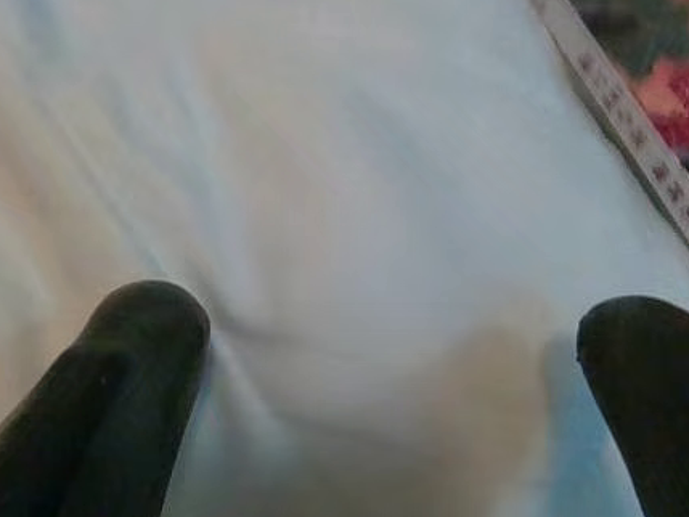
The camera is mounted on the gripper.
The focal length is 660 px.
Query: Say which is nearer to the lens: point <670, 140> or point <89, 301>.
Result: Point <89, 301>, by the look of it.
Query: Please report the distance between the lens and point <135, 286>.
Result: I'd estimate 10.2 cm.
Query: Range to point <466, 466>?
Result: Roughly 10.9 cm.
Query: depth from camera for point <259, 339>
Result: It's about 11.0 cm away.
Query: What is the Euclidean distance between point <466, 466> and point <670, 140>?
Result: Roughly 9.2 cm.
Query: Is the distance from the camera to point <24, 349> smaller than the distance from the camera to point <485, 260>? Yes or no?
Result: yes
Query: How far off is point <259, 339> from point <485, 260>?
Result: roughly 4.6 cm
